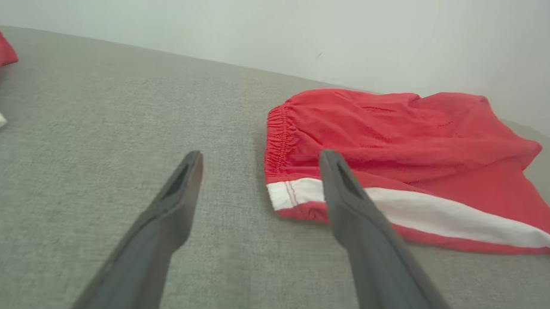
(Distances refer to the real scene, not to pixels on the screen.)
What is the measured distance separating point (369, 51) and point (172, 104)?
48.2cm

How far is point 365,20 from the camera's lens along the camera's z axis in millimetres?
576

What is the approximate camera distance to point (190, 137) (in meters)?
0.241

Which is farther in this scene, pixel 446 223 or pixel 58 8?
pixel 58 8

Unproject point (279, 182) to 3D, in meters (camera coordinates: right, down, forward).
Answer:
(0.004, 0.020, 0.206)

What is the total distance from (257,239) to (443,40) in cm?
65.2

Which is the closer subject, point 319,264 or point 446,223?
point 319,264

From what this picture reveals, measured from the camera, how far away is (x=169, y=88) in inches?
11.86

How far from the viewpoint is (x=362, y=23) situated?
1.894ft

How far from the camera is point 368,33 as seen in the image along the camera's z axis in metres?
0.592

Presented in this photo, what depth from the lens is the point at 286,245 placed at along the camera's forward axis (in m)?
0.191

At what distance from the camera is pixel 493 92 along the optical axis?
2.397 feet

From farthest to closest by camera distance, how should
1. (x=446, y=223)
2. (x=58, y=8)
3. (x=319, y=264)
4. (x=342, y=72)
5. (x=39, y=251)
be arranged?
(x=342, y=72) > (x=58, y=8) > (x=446, y=223) > (x=319, y=264) > (x=39, y=251)

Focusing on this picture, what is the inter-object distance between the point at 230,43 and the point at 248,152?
37.9 centimetres

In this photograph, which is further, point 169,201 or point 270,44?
point 270,44

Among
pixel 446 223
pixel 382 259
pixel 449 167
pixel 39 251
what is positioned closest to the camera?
pixel 382 259

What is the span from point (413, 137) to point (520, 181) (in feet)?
0.435

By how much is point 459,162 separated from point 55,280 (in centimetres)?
30.4

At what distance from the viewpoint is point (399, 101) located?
0.296m

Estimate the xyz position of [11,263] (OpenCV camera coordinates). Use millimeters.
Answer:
(-137, 57, 138)

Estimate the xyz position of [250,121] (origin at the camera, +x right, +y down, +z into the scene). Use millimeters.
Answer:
(-24, -33, 286)

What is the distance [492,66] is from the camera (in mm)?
688

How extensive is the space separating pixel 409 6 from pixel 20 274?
688 mm
